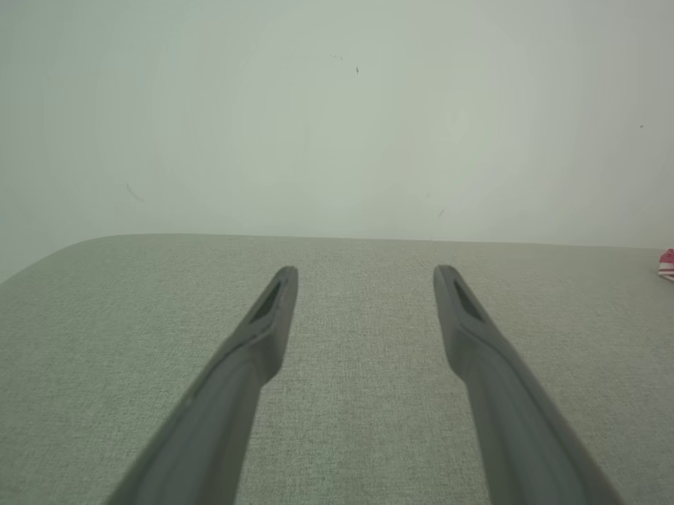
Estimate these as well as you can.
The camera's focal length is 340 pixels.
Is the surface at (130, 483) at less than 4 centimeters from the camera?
No
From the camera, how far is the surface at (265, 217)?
About 67.5 centimeters
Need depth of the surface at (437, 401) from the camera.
About 23.9 centimeters
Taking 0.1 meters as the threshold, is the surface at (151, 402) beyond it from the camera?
Yes
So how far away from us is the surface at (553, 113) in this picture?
About 60.2 centimeters
